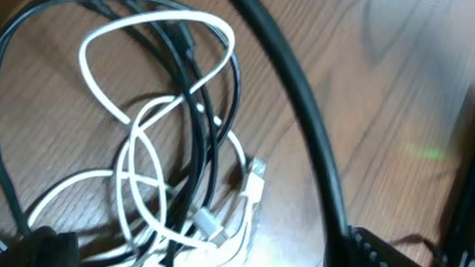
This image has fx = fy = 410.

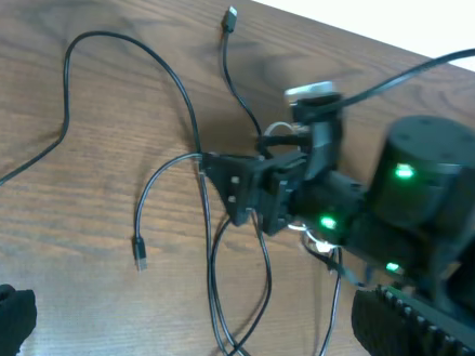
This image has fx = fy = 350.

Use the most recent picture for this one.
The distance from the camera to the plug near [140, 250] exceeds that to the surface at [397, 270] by 98 mm.
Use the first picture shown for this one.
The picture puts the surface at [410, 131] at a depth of 373 mm.
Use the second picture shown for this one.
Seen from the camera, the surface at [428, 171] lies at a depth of 229 mm.
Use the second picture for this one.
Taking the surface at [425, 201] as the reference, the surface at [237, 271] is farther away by 197 mm.
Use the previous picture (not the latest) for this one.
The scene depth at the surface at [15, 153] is 190 mm.
